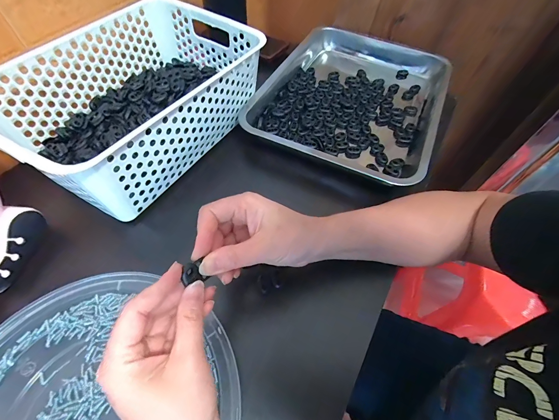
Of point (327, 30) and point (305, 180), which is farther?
point (327, 30)

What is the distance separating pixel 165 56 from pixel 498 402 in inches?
24.23

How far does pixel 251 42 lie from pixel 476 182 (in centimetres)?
92.6

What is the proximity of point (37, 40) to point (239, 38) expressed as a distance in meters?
0.27

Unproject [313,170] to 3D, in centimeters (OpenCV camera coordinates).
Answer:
(4.9, -5.7, 40.5)

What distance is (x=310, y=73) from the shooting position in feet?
1.79

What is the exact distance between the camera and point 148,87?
0.41 metres

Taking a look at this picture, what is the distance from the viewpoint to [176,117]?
0.31m

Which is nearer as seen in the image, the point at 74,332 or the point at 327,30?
the point at 74,332

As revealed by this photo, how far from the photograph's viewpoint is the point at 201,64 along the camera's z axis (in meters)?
0.49

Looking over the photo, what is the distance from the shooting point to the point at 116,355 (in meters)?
0.17

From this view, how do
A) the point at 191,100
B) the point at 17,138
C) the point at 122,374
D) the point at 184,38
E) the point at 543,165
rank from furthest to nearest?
the point at 543,165 > the point at 184,38 > the point at 17,138 > the point at 191,100 > the point at 122,374

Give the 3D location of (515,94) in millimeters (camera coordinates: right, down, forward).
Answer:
(684, -334, 813)

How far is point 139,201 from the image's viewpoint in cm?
33.1

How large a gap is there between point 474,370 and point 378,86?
19.11 inches

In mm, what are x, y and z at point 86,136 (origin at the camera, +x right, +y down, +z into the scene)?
(-266, -101, 386)

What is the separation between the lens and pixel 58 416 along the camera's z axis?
9.01 inches

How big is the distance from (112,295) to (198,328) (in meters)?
0.14

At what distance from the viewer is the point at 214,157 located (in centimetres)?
43.6

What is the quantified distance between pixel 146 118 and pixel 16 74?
151 mm

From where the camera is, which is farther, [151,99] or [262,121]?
[262,121]

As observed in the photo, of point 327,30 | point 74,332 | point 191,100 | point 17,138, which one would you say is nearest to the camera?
point 74,332

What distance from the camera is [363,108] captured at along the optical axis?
494 millimetres
